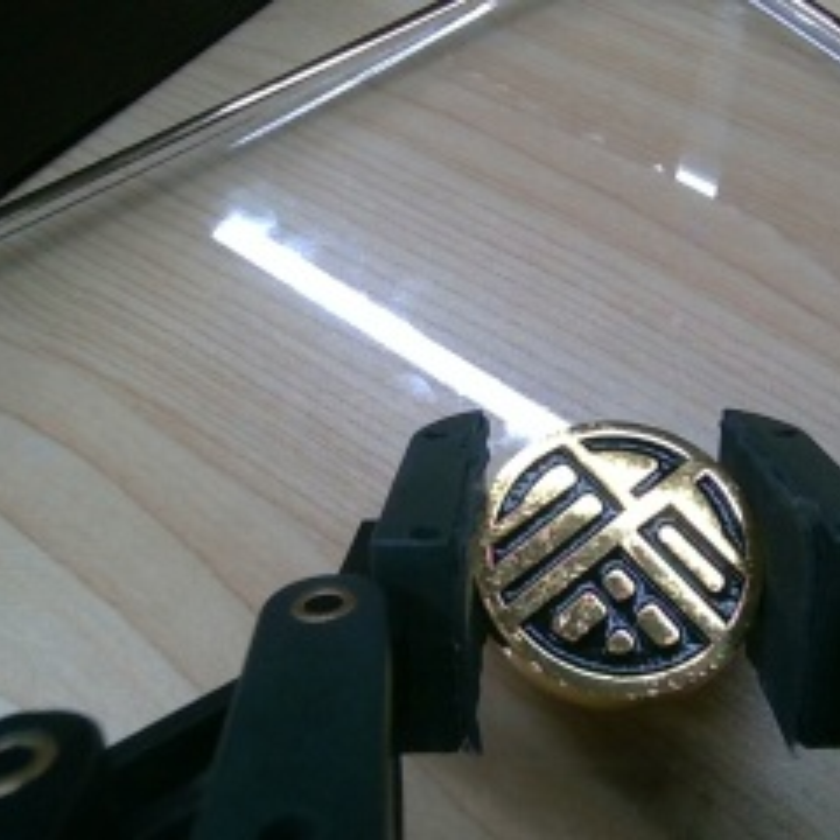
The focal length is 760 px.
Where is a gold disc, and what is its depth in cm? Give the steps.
Location: (617, 582)
Opposite edges: (583, 425), (643, 698)
Span in the image = √((643 − 583)² + (698 − 425)²) = 280 px
Real span ≈ 2.9 cm
Distance = focal length × real span / span in the image = 760 × 2.9 / 280 = 7.9 cm
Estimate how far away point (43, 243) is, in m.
0.15
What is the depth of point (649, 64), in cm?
17.1
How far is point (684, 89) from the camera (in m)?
0.17
